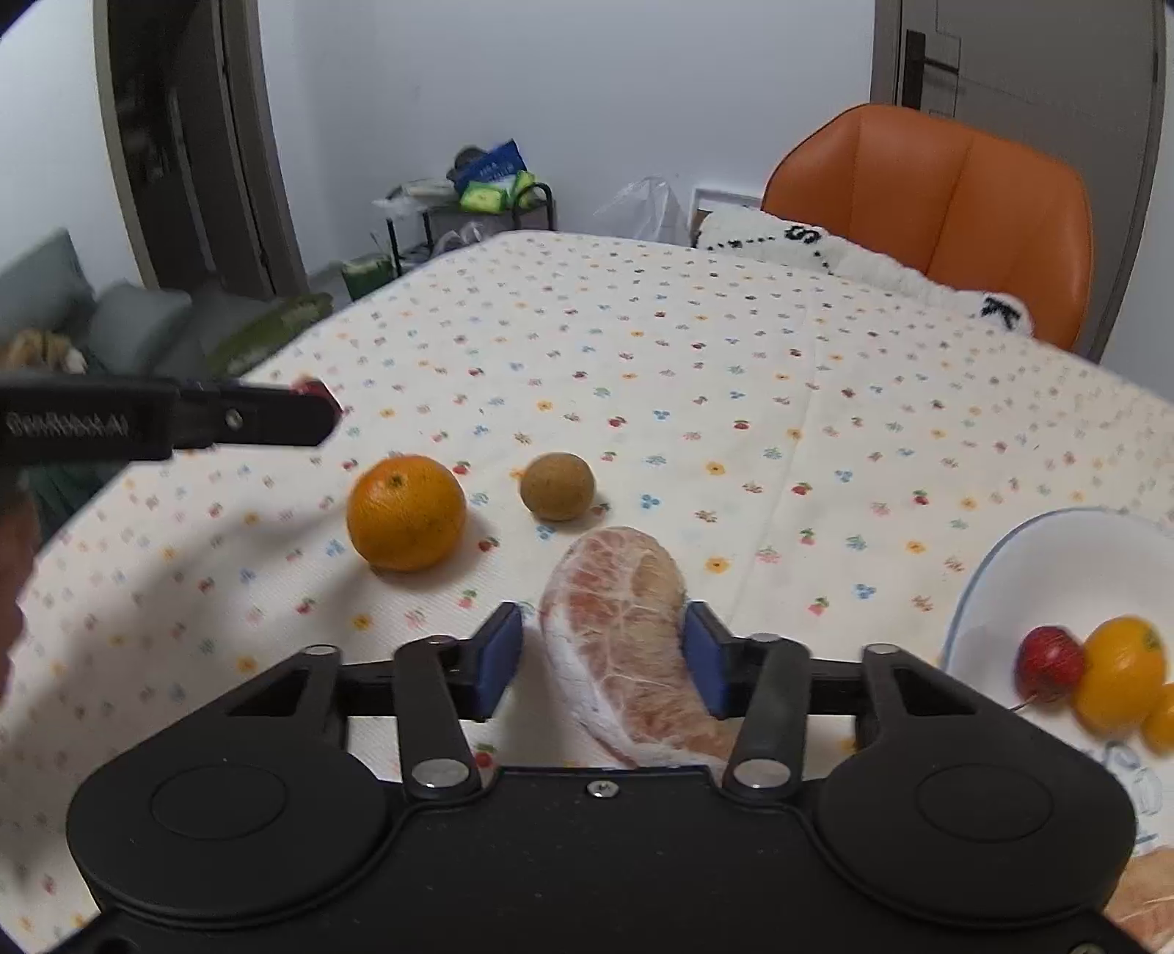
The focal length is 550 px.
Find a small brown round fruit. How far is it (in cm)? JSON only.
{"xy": [556, 486], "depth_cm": 19.6}
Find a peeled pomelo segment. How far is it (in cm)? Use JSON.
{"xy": [624, 639], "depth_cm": 11.9}
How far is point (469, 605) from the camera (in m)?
0.180
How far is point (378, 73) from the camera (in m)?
1.614
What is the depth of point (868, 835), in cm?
4.3
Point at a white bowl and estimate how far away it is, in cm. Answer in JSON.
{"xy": [1028, 558], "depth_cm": 14.0}
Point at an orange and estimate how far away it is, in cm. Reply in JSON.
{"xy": [406, 512], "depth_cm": 17.2}
